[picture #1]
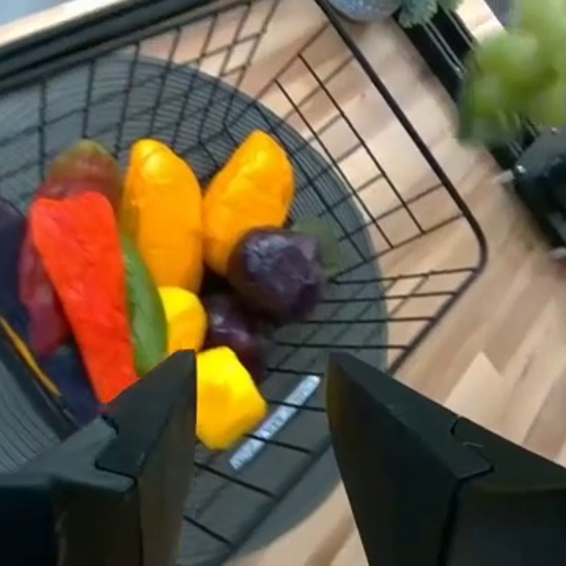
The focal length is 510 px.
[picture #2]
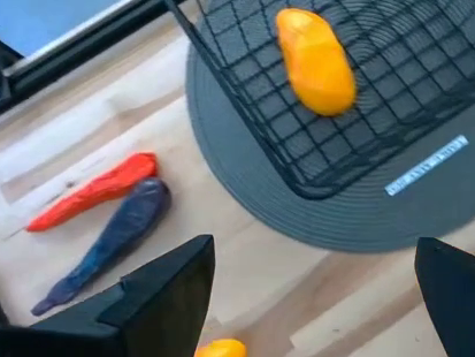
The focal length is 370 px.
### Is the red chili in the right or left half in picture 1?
Left

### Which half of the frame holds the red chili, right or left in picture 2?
Left

